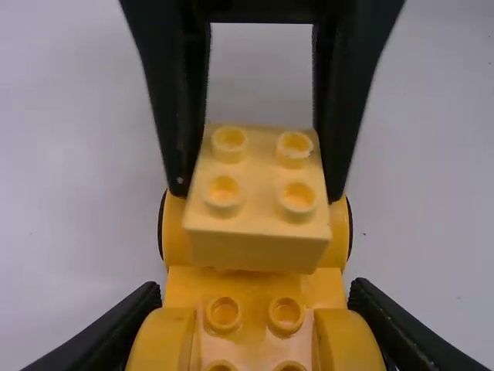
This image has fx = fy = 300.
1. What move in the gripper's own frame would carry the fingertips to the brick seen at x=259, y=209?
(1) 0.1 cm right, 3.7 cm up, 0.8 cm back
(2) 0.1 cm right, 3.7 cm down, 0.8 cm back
1
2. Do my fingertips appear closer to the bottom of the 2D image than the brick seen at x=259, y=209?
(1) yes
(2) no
1
